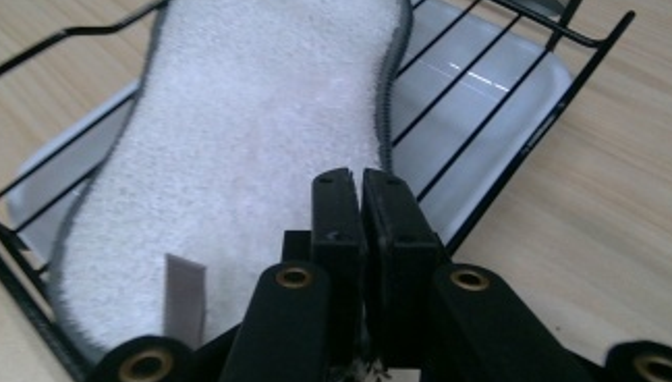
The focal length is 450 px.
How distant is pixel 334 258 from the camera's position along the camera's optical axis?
75mm

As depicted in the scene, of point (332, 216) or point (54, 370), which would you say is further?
point (54, 370)

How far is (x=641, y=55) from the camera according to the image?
0.211m

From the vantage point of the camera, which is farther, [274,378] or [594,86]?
[594,86]

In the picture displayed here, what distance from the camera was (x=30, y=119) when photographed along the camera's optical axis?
7.94 inches

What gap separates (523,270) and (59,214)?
0.586 feet

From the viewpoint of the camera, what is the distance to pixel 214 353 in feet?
0.205

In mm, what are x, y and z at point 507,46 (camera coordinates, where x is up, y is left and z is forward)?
(63, -74, 197)

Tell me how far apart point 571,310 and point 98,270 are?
0.475ft

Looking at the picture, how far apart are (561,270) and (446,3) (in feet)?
0.443

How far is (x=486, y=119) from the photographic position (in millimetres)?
184

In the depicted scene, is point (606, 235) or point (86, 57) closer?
point (606, 235)

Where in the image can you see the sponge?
[256, 100]

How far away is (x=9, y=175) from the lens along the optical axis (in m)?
0.187

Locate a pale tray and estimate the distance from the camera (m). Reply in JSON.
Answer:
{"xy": [505, 79], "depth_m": 0.189}

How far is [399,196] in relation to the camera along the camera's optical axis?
8.9 centimetres

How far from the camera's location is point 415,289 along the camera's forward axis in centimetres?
7.5

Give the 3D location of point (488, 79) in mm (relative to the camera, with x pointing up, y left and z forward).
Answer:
(47, -64, 192)

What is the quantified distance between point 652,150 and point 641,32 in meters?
0.071
